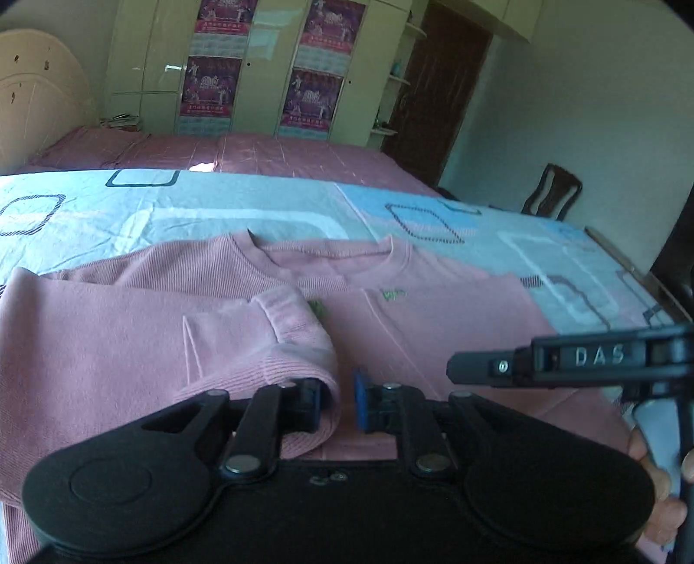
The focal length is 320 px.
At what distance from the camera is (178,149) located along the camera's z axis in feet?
4.33

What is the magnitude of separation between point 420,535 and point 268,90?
8.062ft

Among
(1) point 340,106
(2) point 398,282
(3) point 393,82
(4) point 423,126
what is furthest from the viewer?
(4) point 423,126

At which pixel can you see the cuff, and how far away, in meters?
[303, 360], 0.136 meters

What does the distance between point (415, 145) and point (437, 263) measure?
313.2cm

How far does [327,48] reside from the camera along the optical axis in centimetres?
182.0

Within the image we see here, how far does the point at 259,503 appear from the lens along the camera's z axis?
0.159ft

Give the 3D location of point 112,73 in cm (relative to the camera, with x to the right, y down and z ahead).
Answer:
(-158.3, -153.8, 141.2)

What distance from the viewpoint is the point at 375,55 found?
1.94 m

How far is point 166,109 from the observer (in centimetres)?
176.3

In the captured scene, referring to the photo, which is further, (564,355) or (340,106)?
(340,106)

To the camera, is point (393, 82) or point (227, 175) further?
point (393, 82)

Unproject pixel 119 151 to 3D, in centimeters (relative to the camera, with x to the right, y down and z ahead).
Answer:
(-105.3, -68.5, 116.4)

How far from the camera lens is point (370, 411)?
0.11 meters

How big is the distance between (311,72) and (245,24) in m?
0.62

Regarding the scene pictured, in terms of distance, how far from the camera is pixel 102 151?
1.09m

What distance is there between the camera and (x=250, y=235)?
31.4cm

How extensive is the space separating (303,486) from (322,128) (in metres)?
2.55
